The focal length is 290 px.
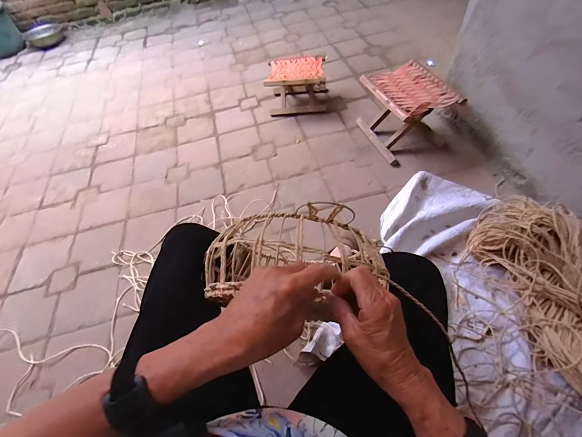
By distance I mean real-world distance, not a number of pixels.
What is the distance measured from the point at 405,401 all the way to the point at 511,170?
3.750ft

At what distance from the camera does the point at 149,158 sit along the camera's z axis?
4.652 feet

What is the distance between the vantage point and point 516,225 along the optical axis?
2.783 ft

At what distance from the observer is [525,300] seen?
81.6 centimetres

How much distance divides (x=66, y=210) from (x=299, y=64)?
1.254 metres

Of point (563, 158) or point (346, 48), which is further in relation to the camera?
point (346, 48)

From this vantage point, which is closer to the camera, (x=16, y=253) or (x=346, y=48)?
(x=16, y=253)

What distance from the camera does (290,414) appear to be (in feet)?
0.999

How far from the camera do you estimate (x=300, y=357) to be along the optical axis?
2.495 ft

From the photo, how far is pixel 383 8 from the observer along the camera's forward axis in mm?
2193

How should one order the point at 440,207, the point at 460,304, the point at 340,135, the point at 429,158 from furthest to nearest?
the point at 340,135 → the point at 429,158 → the point at 440,207 → the point at 460,304

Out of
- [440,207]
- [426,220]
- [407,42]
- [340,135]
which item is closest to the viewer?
[426,220]

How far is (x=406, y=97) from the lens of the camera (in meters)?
1.111

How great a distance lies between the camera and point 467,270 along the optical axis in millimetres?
936

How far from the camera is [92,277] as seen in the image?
1034 mm

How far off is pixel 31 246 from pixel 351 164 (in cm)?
133.0

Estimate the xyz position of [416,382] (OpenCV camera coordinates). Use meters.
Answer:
(0.123, 0.160, 0.283)

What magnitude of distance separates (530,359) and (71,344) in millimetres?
1329

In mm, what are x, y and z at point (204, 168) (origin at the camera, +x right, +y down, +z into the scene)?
(-393, -228, 1322)

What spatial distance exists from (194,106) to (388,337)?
1679 millimetres

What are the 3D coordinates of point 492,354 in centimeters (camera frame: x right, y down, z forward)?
(54.5, 36.8, 78.2)

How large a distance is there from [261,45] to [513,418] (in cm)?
227.3

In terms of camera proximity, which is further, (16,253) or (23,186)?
(23,186)
